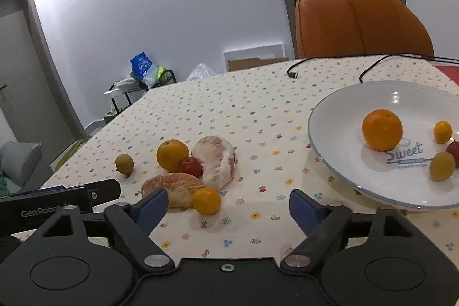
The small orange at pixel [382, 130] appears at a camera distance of 19.0 cm.
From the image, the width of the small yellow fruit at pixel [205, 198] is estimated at 2.5 cm.
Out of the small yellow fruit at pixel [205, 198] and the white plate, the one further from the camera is the white plate.
